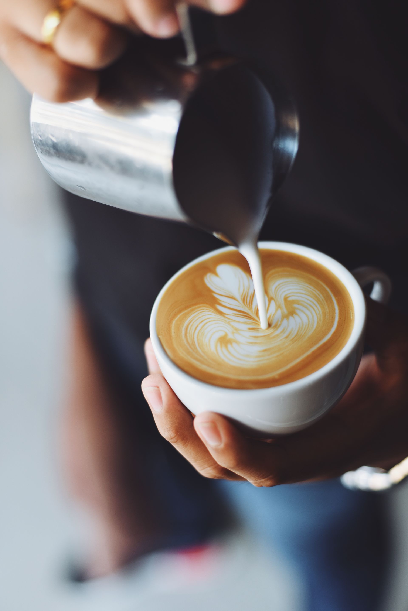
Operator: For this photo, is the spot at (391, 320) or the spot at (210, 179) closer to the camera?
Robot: The spot at (210, 179).
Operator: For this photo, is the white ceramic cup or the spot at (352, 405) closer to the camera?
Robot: The white ceramic cup.
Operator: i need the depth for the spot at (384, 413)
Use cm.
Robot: About 40.1 cm.
